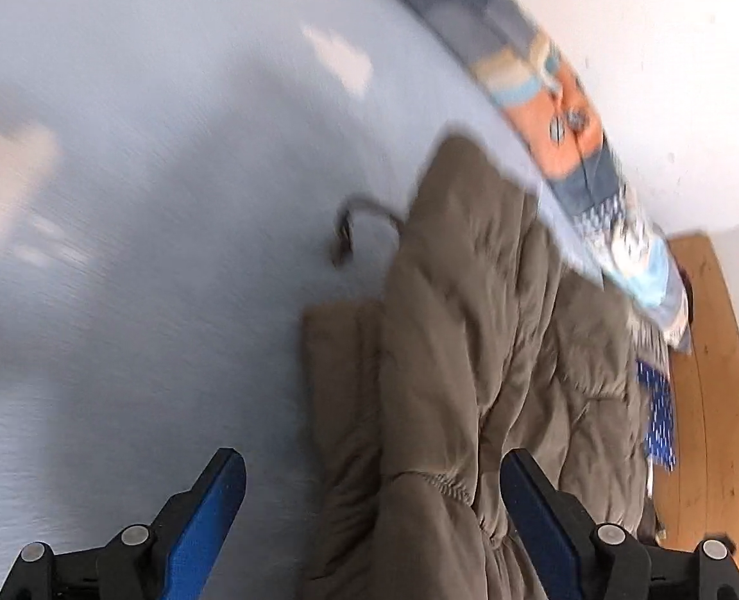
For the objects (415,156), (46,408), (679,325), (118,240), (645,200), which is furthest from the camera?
(645,200)

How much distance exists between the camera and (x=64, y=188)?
118 mm

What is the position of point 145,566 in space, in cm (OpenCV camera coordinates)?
(-4.5, 5.0, 5.5)

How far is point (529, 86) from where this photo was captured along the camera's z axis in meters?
0.528

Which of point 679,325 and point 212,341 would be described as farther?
point 679,325

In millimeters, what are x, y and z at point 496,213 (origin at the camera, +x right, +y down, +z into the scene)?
(56, -39, 166)

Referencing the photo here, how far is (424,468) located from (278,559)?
0.086 meters

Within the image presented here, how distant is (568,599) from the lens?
54 millimetres

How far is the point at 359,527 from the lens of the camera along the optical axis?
13.1cm

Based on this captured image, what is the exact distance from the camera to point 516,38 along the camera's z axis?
1.591ft

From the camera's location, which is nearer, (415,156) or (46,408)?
(46,408)

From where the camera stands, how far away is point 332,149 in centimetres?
24.2

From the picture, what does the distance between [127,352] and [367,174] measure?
191mm

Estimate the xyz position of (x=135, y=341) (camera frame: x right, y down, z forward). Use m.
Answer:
(-0.086, 0.013, 0.127)

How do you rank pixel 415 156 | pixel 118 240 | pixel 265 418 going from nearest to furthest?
pixel 118 240 < pixel 265 418 < pixel 415 156

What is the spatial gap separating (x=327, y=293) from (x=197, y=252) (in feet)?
0.236

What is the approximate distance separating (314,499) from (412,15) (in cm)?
59.0

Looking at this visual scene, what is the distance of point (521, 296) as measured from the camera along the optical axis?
16.5 centimetres

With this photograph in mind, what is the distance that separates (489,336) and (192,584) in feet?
0.392

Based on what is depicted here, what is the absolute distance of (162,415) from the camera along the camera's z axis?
12.7 centimetres

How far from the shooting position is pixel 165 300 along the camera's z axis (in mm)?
141

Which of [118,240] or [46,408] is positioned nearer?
[46,408]

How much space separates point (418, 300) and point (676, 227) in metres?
1.610
